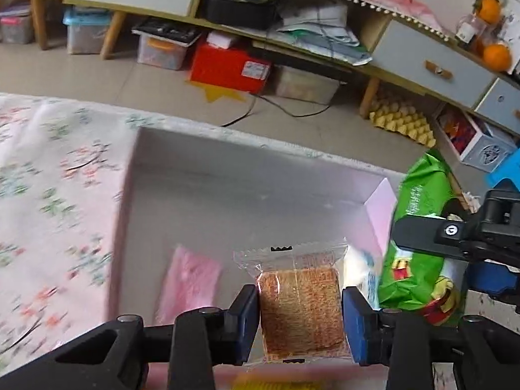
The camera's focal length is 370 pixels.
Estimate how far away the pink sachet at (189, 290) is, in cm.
18.8
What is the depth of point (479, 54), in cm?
89.4
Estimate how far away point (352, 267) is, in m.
0.250
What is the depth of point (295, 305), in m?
0.128
